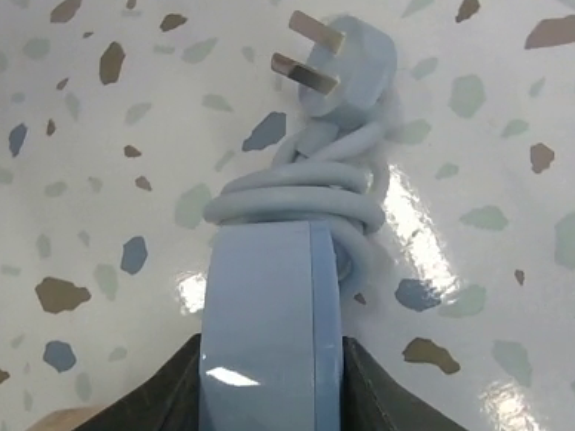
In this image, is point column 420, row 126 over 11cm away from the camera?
Yes

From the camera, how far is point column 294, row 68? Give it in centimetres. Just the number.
21.2

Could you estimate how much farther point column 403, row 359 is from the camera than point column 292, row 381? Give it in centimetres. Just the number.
9.0

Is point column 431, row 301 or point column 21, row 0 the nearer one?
point column 431, row 301

